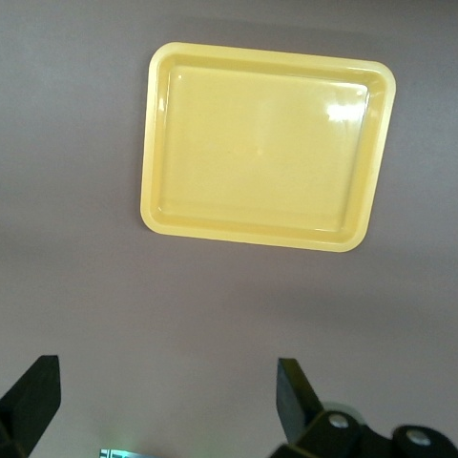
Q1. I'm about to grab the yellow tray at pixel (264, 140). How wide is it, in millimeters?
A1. About 334 millimeters.

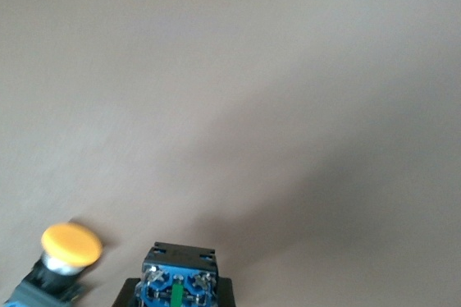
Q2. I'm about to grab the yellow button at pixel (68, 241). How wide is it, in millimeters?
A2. About 38 millimeters.

